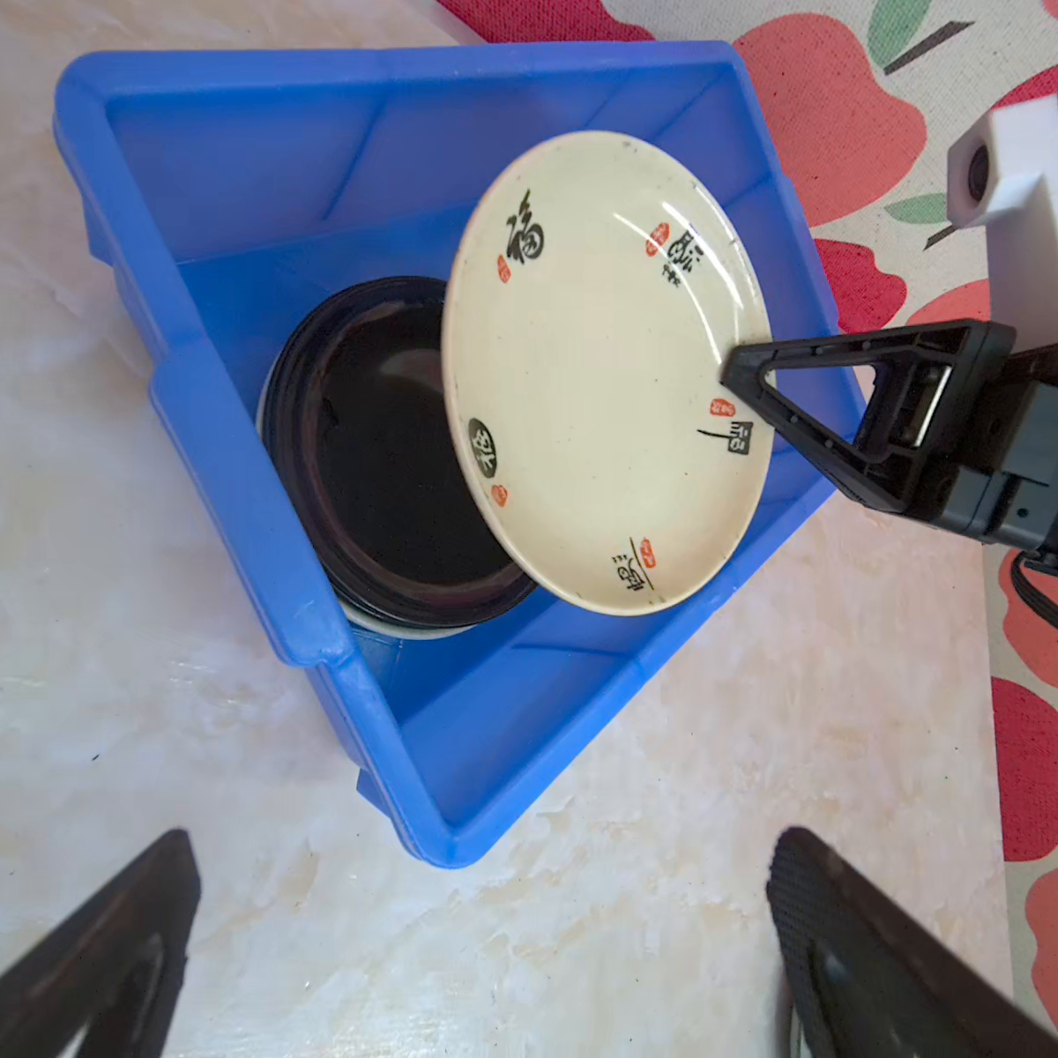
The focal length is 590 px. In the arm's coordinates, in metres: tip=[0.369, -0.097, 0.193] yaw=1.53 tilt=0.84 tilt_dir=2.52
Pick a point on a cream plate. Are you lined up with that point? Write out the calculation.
Cream plate: at (602, 288)
Spot straight below the gripper: (250, 733)
Gap right in the picture ≈ 0.086 m
Gap up in the picture ≈ 0.153 m
Picture right, in the arm's axes = (cos(yaw), sin(yaw)) = (cos(1.53), sin(1.53)) = (0.041, 0.999)
Picture up, in the arm's axes = (-sin(yaw), cos(yaw)) = (-0.999, 0.041)
Move = gap right × picture right + gap up × picture up = 0.086 × (0.041, 0.999) + 0.153 × (-0.999, 0.041) = (-0.149, 0.092) m
New position = tip + move = (0.369, -0.097) + (-0.149, 0.092) = (0.220, -0.005) m
Distance to move = √((-0.149)² + 0.092²) = 0.175 m
Lined up (within 0.02 m)? 0.175 ≥ 0.02, so no
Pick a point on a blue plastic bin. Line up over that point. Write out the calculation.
Blue plastic bin: at (279, 178)
Spot straight below the gripper: (250, 733)
Gap right in the picture ≈ -0.015 m (measured in the arm's xy plane; from this camera angle, the point appears right of the landing spot)
Gap up in the picture ≈ 0.200 m
Picture right, in the arm's axes = (cos(yaw), sin(yaw)) = (cos(1.53), sin(1.53)) = (0.041, 0.999)
Picture up, in the arm's axes = (-sin(yaw), cos(yaw)) = (-0.999, 0.041)
Move = gap right × picture right + gap up × picture up = -0.015 × (0.041, 0.999) + 0.200 × (-0.999, 0.041) = (-0.200, -0.007) m
New position = tip + move = (0.369, -0.097) + (-0.200, -0.007) = (0.169, -0.104) m
Distance to move = √((-0.200)² + (-0.007)²) = 0.200 m
Lined up before the move (within 0.02 m)? 0.200 ≥ 0.02, so no
